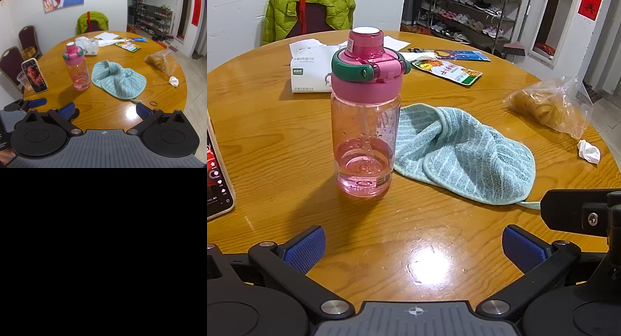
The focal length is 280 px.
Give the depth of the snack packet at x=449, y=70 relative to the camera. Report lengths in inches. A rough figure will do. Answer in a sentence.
The camera is separated from the snack packet at x=449, y=70 by 26 inches.
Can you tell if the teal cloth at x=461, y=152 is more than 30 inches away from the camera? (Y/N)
N
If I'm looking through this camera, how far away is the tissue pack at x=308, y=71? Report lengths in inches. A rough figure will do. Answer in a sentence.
The camera sees the tissue pack at x=308, y=71 at a depth of 18 inches.
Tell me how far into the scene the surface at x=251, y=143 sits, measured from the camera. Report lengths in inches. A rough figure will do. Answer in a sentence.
The surface at x=251, y=143 sits 15 inches from the camera.
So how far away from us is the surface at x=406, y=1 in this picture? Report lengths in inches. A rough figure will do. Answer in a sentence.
The surface at x=406, y=1 has a depth from the camera of 141 inches.
